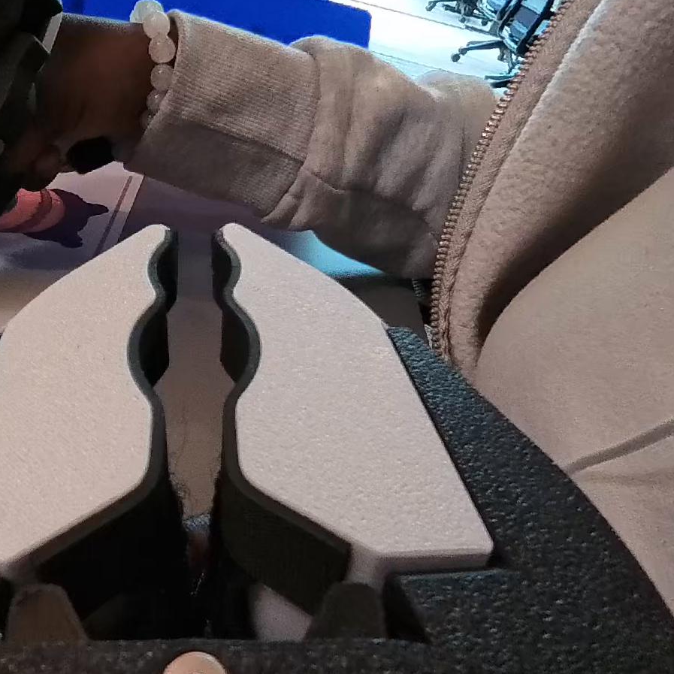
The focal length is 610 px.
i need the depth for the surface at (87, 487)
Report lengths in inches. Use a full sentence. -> The range from the camera to the surface at (87, 487) is 2.7 inches.
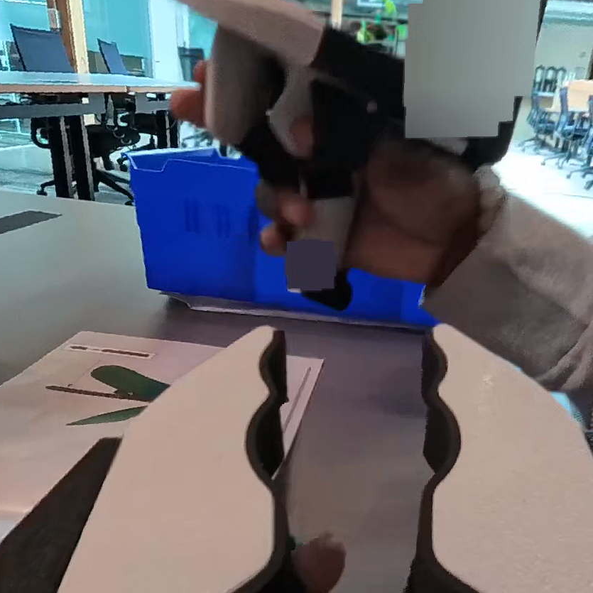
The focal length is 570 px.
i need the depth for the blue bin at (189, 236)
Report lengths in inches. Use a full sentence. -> The range from the camera to the blue bin at (189, 236) is 17.9 inches.
